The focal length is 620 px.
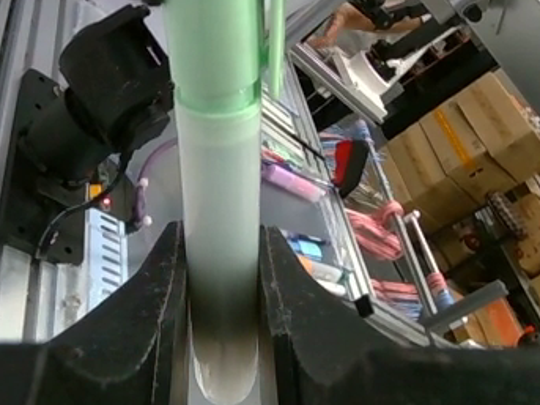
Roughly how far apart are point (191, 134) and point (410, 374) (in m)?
0.064

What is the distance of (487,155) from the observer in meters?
3.631

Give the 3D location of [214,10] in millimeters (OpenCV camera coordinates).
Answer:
(-8, -27, 85)

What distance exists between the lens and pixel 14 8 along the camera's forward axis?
0.616 meters

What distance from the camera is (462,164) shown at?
3687 millimetres

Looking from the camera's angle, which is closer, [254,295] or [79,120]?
[254,295]

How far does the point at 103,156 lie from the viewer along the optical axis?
48.0cm

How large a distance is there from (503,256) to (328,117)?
275.1 centimetres

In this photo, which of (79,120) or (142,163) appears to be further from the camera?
(142,163)

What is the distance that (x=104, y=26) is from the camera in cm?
41.4

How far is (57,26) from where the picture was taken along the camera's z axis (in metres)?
0.638

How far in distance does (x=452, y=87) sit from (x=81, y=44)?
409.9 centimetres

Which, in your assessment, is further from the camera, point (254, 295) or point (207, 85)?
point (254, 295)

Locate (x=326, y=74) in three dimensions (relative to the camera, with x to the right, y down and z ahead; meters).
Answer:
(0.126, -0.288, 1.373)

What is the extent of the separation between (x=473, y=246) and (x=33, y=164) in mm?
3774

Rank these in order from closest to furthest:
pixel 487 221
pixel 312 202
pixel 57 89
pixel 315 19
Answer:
pixel 57 89 < pixel 315 19 < pixel 312 202 < pixel 487 221

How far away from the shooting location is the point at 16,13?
606 millimetres

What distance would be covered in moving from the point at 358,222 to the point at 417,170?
1.732 m

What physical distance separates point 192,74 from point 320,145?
1.016 metres

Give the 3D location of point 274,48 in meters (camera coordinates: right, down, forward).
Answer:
(0.001, -0.024, 0.095)

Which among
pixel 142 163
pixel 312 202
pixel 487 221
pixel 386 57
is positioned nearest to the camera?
pixel 142 163

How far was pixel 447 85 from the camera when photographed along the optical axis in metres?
4.245

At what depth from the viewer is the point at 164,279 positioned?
0.105 m
